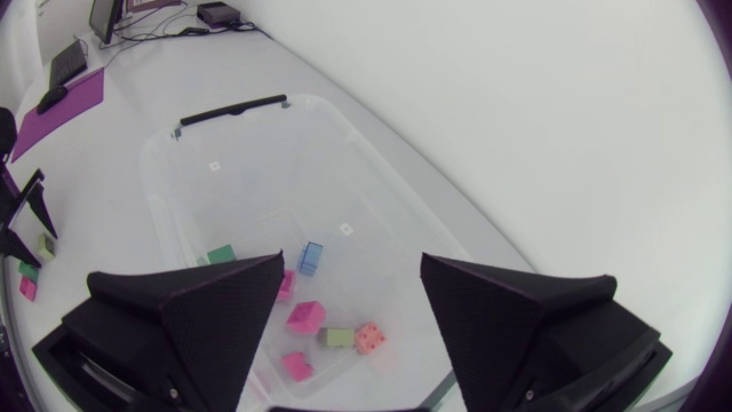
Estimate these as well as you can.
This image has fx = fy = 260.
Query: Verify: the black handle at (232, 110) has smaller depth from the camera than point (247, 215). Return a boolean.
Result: True
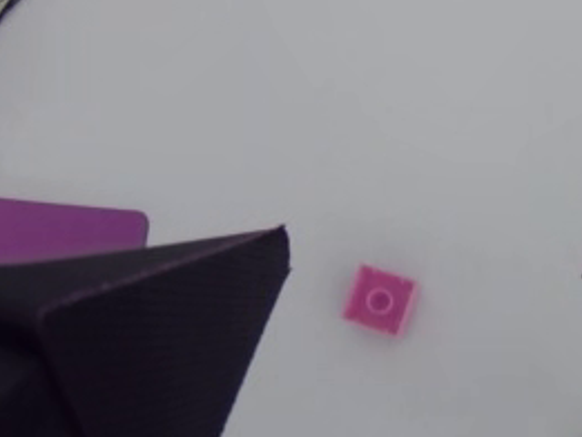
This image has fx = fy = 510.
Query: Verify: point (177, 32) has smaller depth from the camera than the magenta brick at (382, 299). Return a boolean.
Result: False
